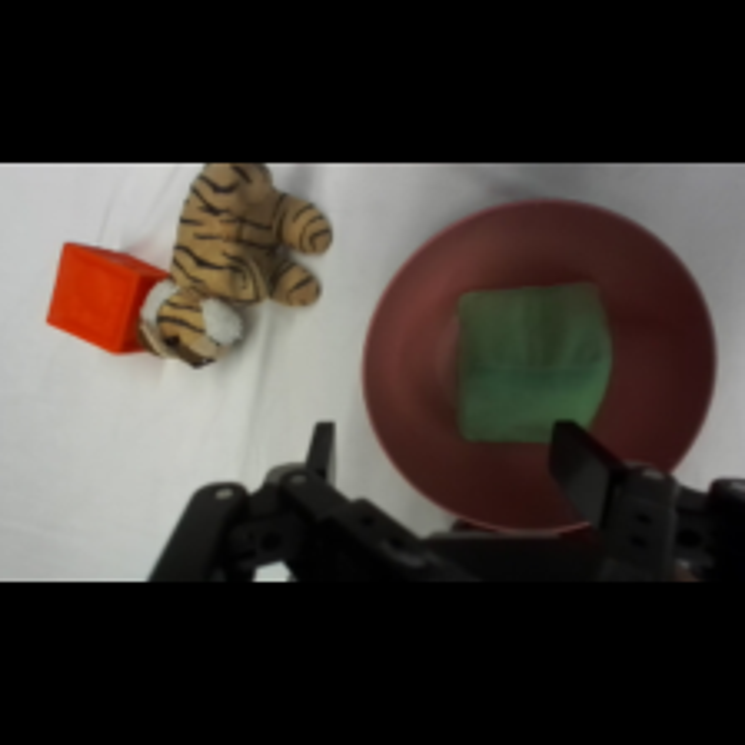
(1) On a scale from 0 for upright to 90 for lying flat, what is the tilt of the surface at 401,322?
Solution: 29 degrees.
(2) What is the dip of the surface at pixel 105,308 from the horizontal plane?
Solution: 3 degrees.
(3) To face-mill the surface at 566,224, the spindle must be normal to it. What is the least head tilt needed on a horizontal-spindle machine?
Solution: 25 degrees.
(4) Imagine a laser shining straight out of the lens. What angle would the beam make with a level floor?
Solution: 78 degrees.
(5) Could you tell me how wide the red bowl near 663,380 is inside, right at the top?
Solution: 17.0 cm.
